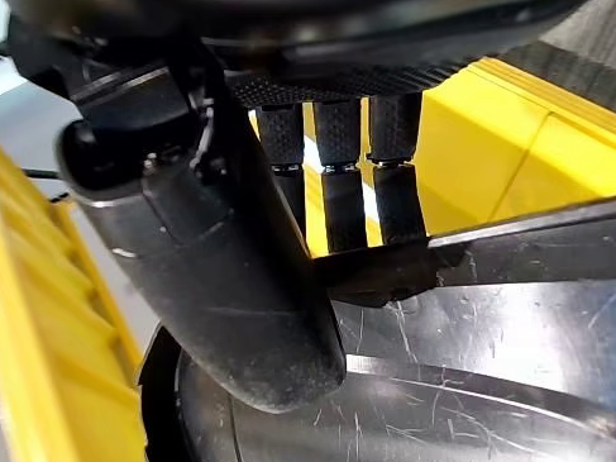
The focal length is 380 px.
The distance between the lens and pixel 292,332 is 0.07 m.
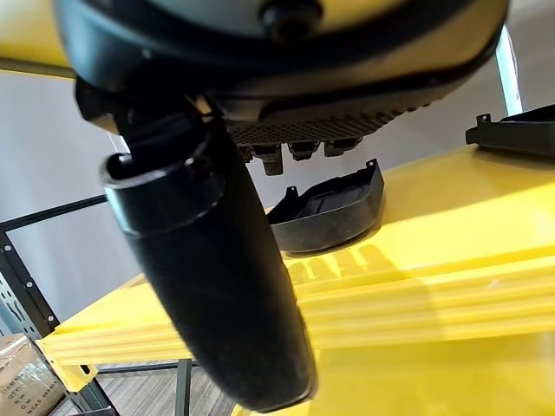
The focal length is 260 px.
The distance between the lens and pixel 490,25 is 0.05 m.
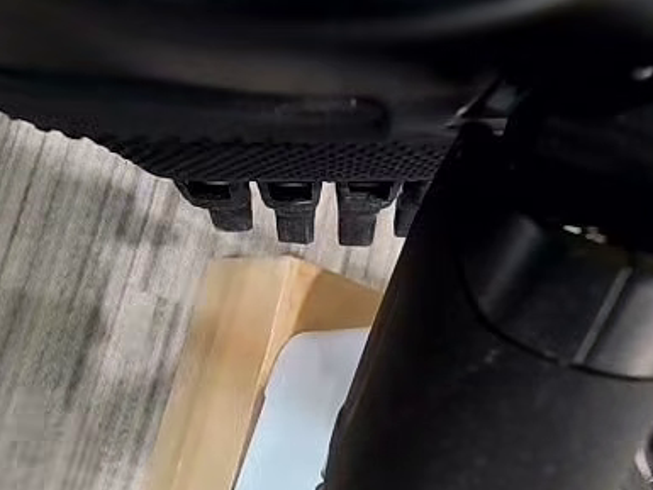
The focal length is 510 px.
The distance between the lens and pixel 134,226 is 0.54 m.
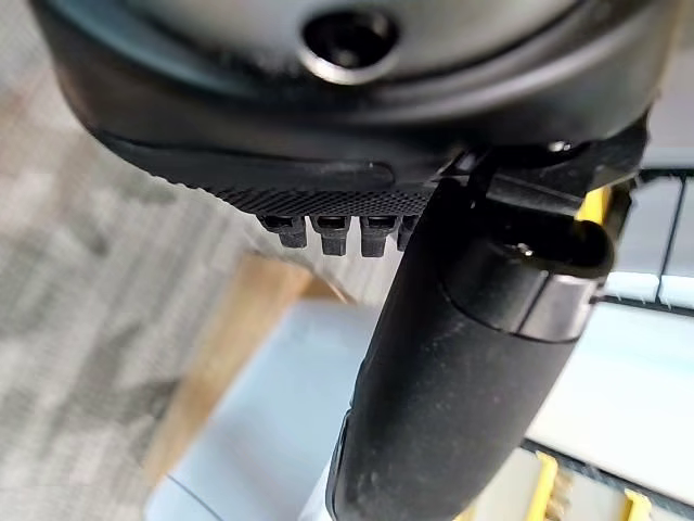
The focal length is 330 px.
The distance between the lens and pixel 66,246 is 0.52 m.
